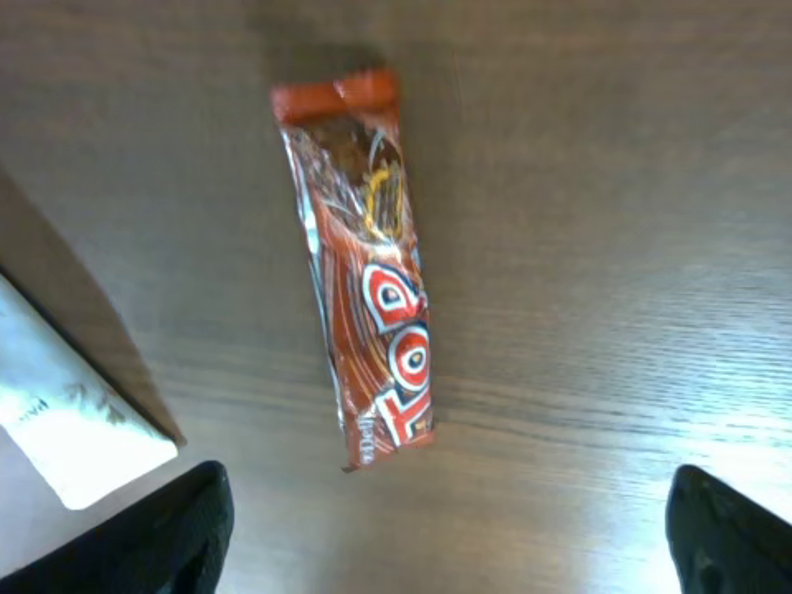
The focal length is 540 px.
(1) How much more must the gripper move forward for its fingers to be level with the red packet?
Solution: 132 millimetres.
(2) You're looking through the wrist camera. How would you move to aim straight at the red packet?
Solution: Left by 41 millimetres and up by 49 millimetres.
